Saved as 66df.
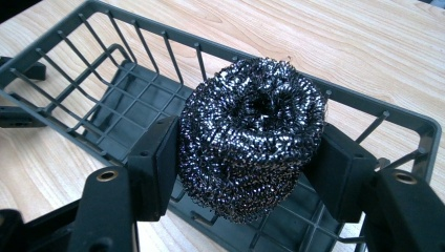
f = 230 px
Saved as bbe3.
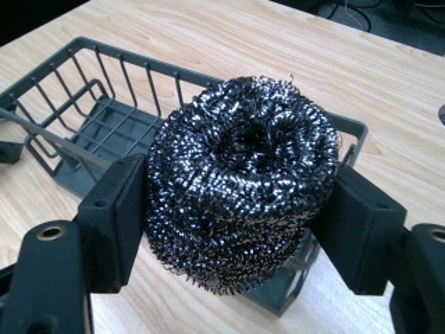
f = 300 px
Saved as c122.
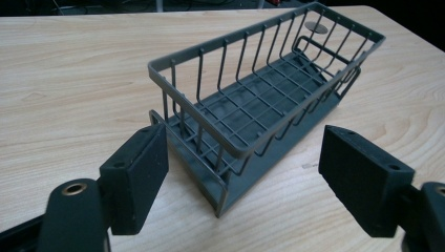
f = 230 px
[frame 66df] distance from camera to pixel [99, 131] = 18.2 cm.
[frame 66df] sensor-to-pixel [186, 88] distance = 20.4 cm.
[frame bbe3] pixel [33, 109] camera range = 34.8 cm.
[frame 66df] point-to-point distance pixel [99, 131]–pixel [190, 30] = 18.1 cm.
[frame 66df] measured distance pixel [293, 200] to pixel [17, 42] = 41.7 cm.
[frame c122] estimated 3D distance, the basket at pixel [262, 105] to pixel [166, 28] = 22.6 cm.
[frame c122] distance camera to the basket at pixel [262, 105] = 26.1 cm.
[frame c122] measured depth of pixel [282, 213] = 21.1 cm.
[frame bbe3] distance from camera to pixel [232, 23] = 42.8 cm.
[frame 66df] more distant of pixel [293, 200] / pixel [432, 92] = Pixel [432, 92].
